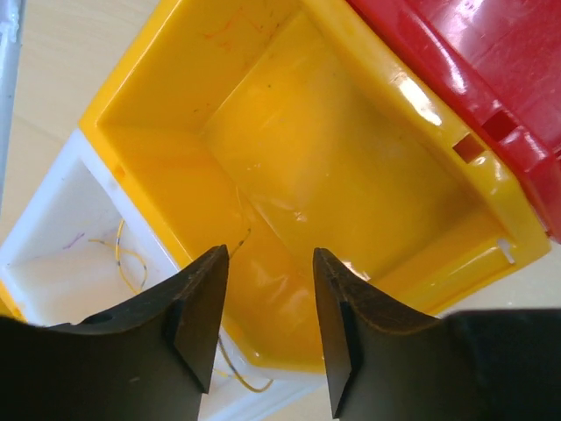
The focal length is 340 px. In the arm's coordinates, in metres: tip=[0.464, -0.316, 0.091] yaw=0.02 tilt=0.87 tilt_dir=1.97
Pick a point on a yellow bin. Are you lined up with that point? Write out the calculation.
Yellow bin: pixel (261, 127)
Spot straight below the gripper: (315, 231)
Gap right in the image ≈ -0.034 m
Gap up in the image ≈ 0.063 m
Image right, in the arm's axes = (cos(yaw), sin(yaw)) = (cos(0.02), sin(0.02)) = (1.000, 0.020)
Image up, in the arm's axes = (-sin(yaw), cos(yaw)) = (-0.020, 1.000)
Move = gap right × image right + gap up × image up = -0.034 × (1.000, 0.020) + 0.063 × (-0.020, 1.000) = (-0.035, 0.062) m
Goal = tip + move = (0.464, -0.316) + (-0.035, 0.062) = (0.429, -0.254) m
Distance to move = √((-0.035)² + 0.062²) = 0.071 m
Lined up (within 0.02 m)? 0.071 ≥ 0.02, so no
